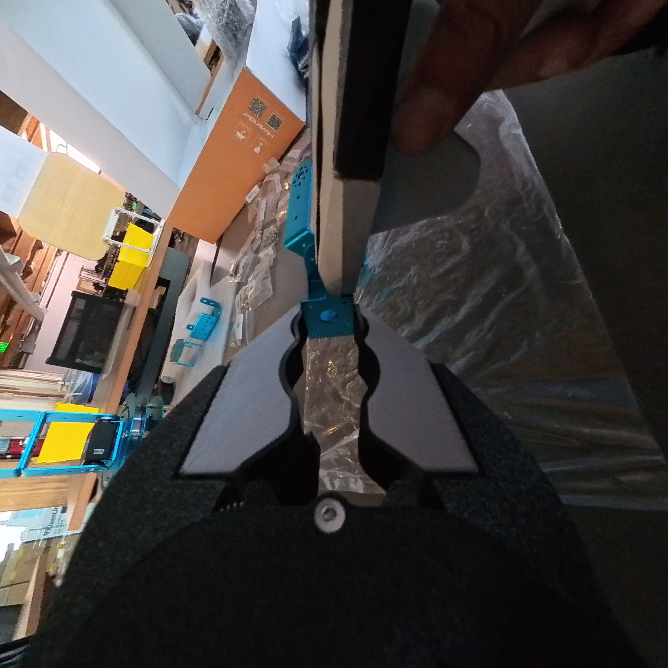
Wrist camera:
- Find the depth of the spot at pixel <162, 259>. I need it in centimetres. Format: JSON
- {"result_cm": 113.3}
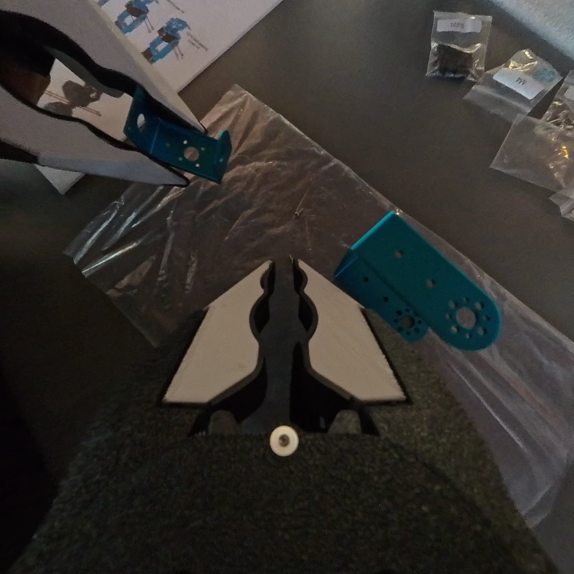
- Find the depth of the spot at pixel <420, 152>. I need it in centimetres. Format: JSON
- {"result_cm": 16.8}
